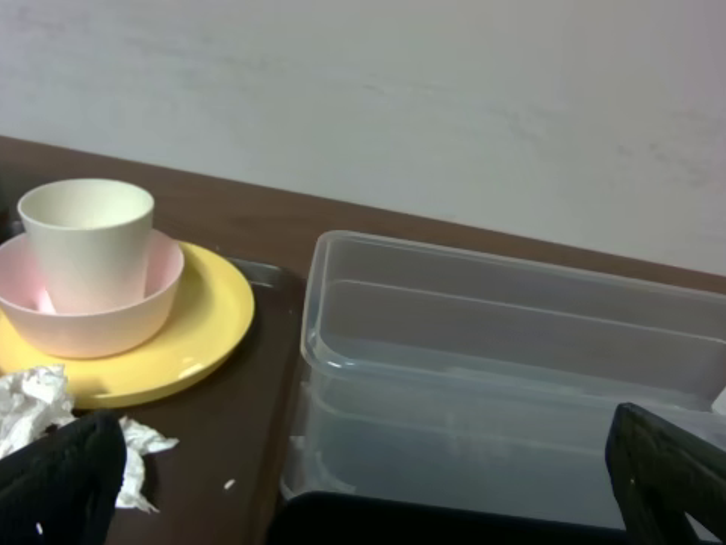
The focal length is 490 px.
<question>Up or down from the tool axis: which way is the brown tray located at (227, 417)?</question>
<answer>down</answer>
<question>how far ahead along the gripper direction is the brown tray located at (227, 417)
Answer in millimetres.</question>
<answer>161 mm</answer>
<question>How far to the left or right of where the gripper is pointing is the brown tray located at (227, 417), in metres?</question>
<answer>0.079 m left</answer>
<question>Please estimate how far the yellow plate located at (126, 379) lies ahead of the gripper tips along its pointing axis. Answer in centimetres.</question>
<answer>17.5 cm</answer>
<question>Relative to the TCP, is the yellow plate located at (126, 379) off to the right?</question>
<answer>no</answer>
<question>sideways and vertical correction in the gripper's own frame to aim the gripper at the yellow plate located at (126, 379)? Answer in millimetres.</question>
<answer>144 mm left and 116 mm down</answer>
